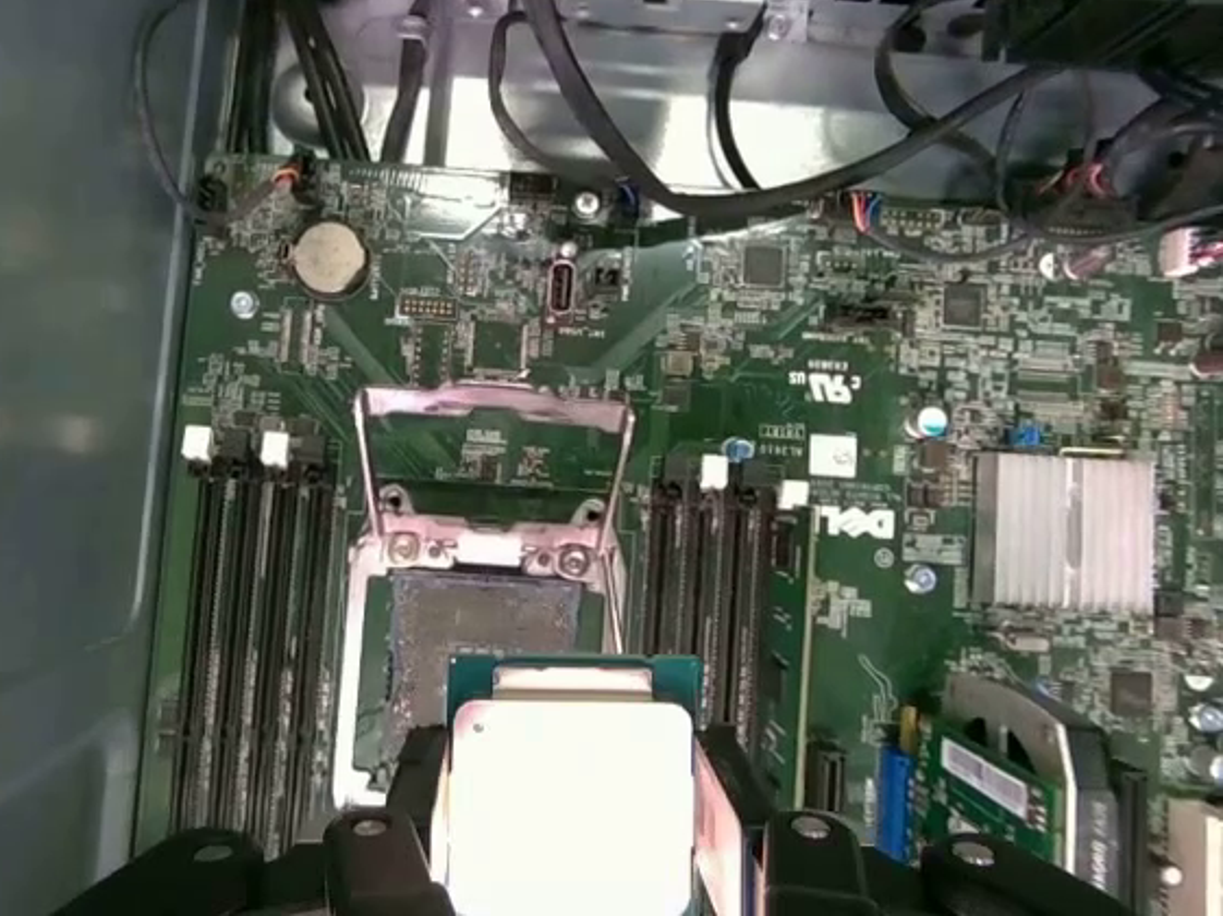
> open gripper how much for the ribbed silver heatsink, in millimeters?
47
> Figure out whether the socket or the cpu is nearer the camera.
cpu
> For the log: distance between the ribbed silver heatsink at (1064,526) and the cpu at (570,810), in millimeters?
165
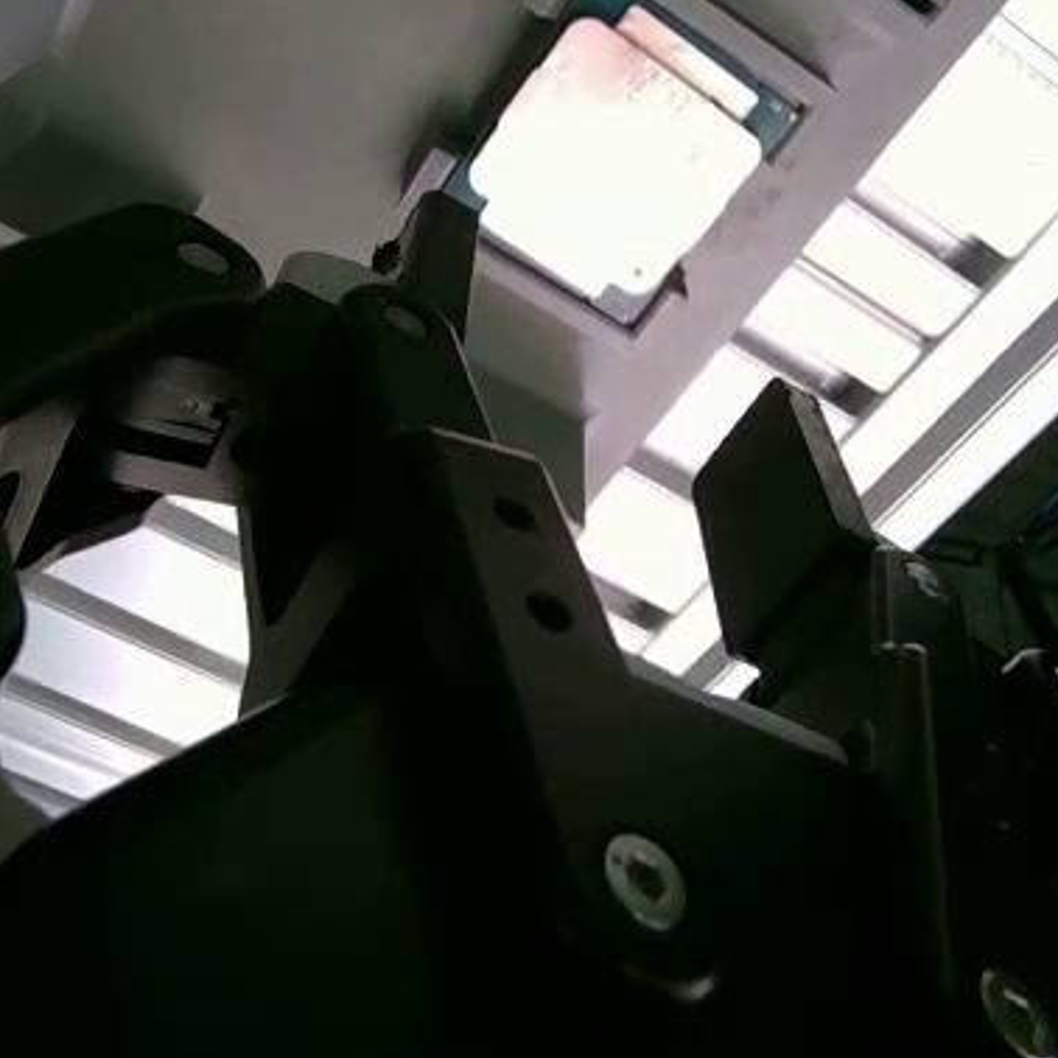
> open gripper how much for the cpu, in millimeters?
43
